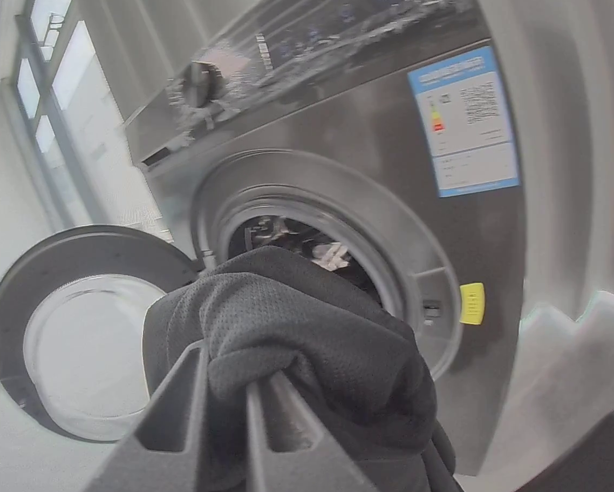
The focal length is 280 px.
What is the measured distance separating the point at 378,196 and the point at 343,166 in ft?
0.15

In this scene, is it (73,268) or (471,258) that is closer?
(471,258)

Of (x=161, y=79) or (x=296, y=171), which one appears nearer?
(x=296, y=171)

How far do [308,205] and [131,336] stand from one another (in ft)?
1.25

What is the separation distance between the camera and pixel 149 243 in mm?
432

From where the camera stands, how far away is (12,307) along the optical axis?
11.50 inches

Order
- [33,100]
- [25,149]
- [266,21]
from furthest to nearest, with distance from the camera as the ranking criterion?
[25,149]
[33,100]
[266,21]

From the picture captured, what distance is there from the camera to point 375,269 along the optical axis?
1.090 ft

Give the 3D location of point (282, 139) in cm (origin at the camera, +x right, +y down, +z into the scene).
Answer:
(-2.3, -11.4, 28.9)

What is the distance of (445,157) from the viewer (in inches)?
8.93

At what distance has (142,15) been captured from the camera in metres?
0.65

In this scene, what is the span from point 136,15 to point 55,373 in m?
1.12

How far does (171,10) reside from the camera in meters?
0.62

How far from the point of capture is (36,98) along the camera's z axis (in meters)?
1.73

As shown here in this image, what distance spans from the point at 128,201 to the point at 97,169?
1.611 ft

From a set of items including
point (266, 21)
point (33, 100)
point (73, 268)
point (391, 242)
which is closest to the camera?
point (266, 21)

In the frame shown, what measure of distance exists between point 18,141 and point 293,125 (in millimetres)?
4070

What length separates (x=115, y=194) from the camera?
195.4 cm

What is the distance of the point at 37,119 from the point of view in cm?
196.5

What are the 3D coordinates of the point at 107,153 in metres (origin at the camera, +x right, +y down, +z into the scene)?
(-1.544, -0.699, 1.736)

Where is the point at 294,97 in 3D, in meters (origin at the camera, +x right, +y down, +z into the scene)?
(-0.006, -0.143, 0.252)

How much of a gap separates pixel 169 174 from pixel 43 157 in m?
3.63

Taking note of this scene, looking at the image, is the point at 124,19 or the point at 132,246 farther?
the point at 124,19
